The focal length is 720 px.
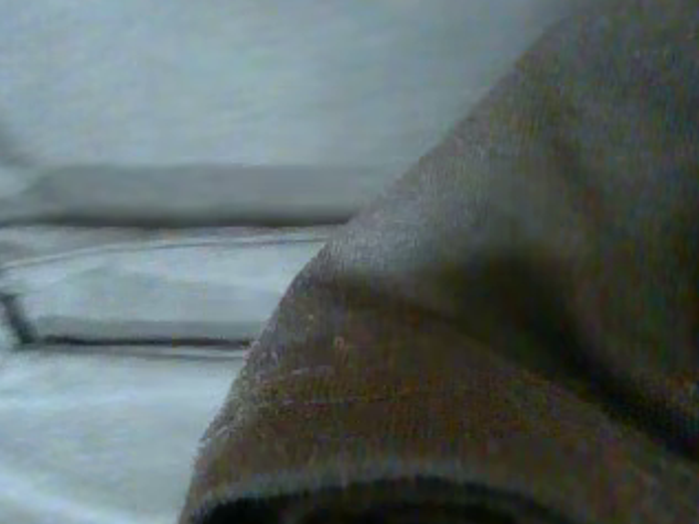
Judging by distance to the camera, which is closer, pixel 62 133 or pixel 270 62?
pixel 270 62

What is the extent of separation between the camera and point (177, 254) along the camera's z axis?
17.9 cm

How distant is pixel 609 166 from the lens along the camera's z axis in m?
0.126

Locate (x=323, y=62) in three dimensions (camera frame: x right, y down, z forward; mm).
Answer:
(-6, -41, 148)

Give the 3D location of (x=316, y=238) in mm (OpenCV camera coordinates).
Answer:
(-8, -5, 162)

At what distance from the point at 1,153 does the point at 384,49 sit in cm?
11.5

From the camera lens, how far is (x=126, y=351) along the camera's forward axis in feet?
0.648

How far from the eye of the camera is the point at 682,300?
0.425 ft

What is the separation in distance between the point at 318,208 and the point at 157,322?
0.061 meters

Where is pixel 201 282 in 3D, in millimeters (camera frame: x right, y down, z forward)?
(-38, 5, 180)

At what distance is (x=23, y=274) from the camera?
204 mm

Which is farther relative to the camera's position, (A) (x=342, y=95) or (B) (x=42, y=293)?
(B) (x=42, y=293)

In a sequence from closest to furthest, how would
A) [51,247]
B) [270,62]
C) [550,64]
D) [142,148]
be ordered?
[550,64]
[270,62]
[142,148]
[51,247]

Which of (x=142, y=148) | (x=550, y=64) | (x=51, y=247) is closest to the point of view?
(x=550, y=64)

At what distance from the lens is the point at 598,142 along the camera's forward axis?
0.415 ft

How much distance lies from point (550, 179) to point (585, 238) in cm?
1.2

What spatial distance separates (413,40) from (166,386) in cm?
11.5

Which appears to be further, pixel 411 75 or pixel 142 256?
pixel 142 256

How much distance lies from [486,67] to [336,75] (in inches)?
1.19

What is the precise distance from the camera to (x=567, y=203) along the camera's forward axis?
0.421 feet

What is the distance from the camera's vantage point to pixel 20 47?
0.577 ft

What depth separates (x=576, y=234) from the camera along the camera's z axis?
128 millimetres

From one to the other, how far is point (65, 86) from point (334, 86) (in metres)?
0.074
